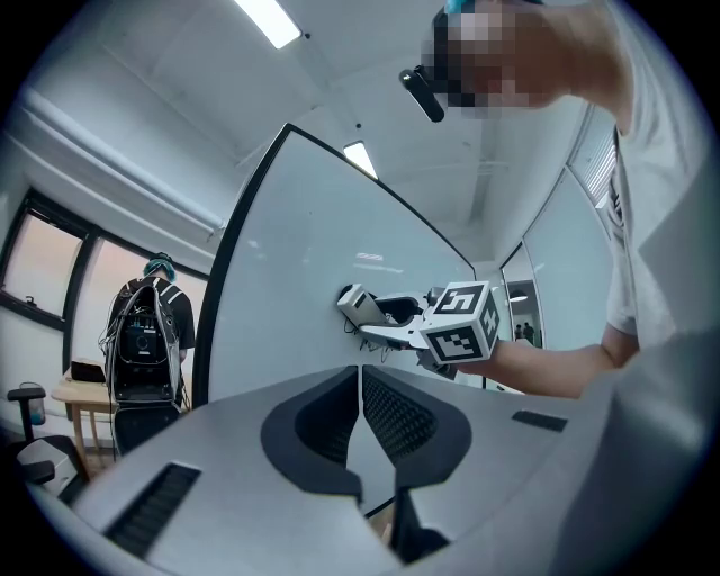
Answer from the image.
(1) Quick one: the spot at pixel x=462, y=201 or the eraser at x=352, y=302, which is farther out from the camera?
Solution: The spot at pixel x=462, y=201.
(2) How much distance separates the camera from the spot at pixel x=449, y=268? I need it in centimeters.
Solution: 68.5 centimeters.
(3) distance from camera to the board at x=294, y=281? I need it in centimeters.
Solution: 25.4 centimeters.
(4) distance from the spot at pixel x=269, y=207 to the spot at pixel x=485, y=177? I need it in centimeters.
Solution: 316.7 centimeters.
(5) How far does the camera sit from the spot at pixel x=430, y=208? I need it in centimeters.
Solution: 269.8 centimeters.
(6) So how far away from us is the spot at pixel x=485, y=177 in this picture? I need it in centimeters.
Solution: 201.0 centimeters.
(7) Of the spot at pixel x=493, y=226 and the spot at pixel x=383, y=318, which lies nearer to the camera?
Solution: The spot at pixel x=383, y=318.
